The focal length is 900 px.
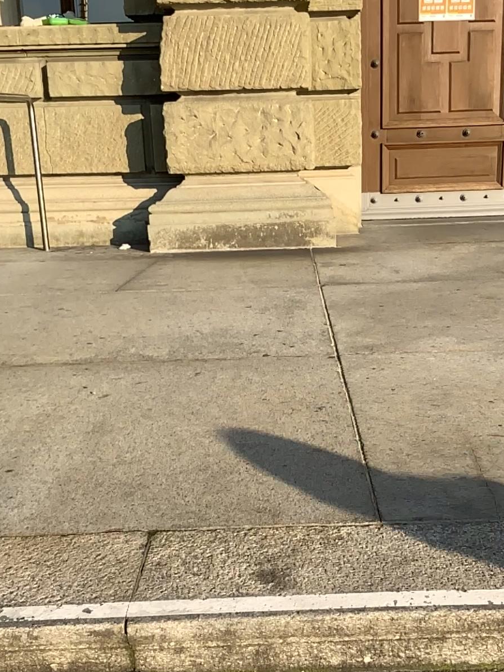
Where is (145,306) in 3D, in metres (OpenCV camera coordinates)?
(-0.47, -0.13, 4.06)

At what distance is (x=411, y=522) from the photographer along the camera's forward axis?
1855mm

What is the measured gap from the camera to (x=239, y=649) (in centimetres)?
156

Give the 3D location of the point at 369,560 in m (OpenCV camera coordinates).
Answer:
(0.22, 0.43, 1.69)

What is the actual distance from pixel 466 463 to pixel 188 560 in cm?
79

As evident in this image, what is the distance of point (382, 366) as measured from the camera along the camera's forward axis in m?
3.02

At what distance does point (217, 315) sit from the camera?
3833 mm

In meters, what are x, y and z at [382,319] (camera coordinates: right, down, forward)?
(0.54, -0.07, 3.66)

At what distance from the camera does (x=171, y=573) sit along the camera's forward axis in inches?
66.1

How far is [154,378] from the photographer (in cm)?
298

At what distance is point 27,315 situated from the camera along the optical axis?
3994 millimetres

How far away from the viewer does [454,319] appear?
361 cm

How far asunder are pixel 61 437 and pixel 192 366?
2.40ft

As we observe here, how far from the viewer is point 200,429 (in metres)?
2.48
